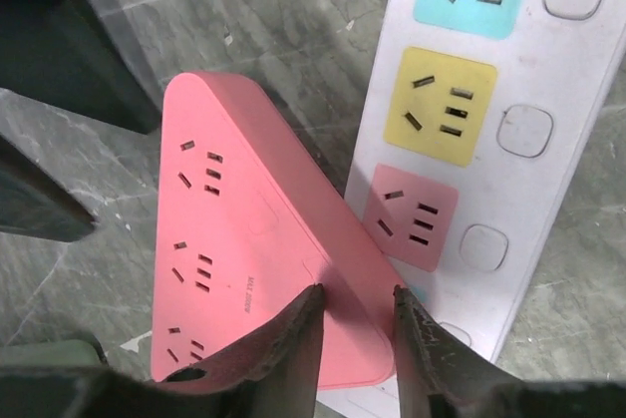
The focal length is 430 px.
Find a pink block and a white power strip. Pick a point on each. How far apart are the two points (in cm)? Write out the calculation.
Pink block: at (262, 234), depth ~ 15.6 cm
White power strip: at (491, 84), depth ~ 14.0 cm
Offset in the image plane ~ 9.3 cm
Depth offset = 15.6 - 14.0 = 1.6 cm
Distance = sqrt(offset in the image plane**2 + depth offset**2) = sqrt(9.3**2 + 1.6**2) = 9.4 cm
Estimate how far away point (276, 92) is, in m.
0.21
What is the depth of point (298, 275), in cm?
15.3
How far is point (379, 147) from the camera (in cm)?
16.2
